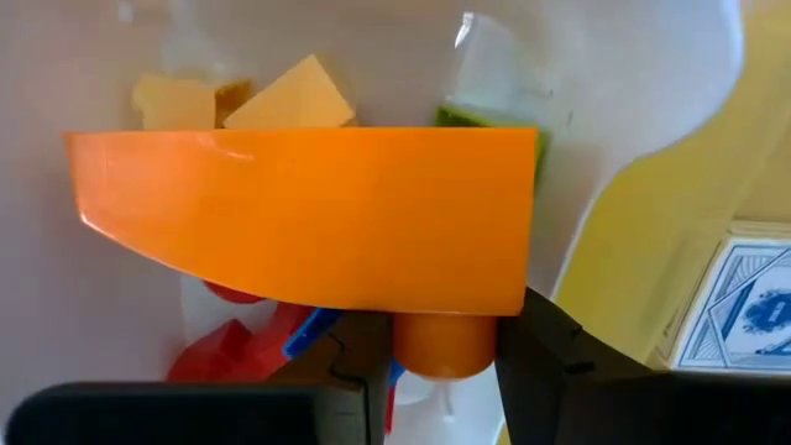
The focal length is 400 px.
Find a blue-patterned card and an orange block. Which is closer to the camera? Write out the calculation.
Blue-patterned card: at (734, 339), depth ≈ 16.6 cm
Orange block: at (344, 218), depth ≈ 7.8 cm
Depths: 7.8 < 16.6
Answer: orange block
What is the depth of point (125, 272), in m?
0.17
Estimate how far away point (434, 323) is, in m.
0.08
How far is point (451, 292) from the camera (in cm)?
7.7
